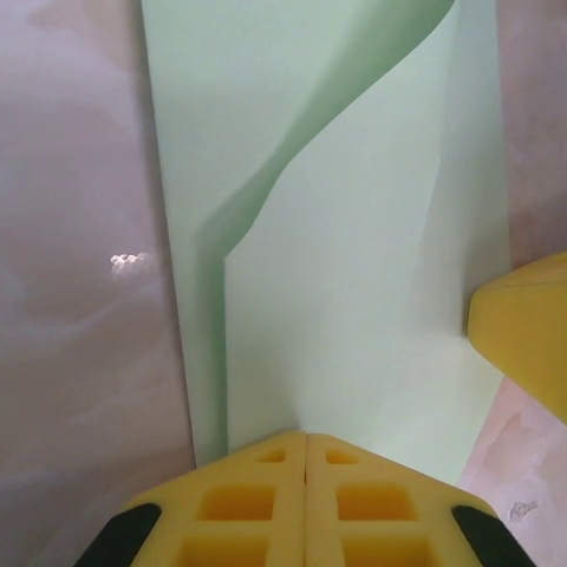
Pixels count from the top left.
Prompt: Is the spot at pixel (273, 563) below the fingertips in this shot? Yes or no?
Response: Yes.

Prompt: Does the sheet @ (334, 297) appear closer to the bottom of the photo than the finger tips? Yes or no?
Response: No.

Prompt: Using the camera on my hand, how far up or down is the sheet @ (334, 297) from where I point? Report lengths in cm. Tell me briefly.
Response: A correction of 2.7 cm up.

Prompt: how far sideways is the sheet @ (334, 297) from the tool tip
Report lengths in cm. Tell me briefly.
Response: That's 0.6 cm to the right.

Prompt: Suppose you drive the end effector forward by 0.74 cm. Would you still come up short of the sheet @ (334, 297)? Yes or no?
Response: Yes

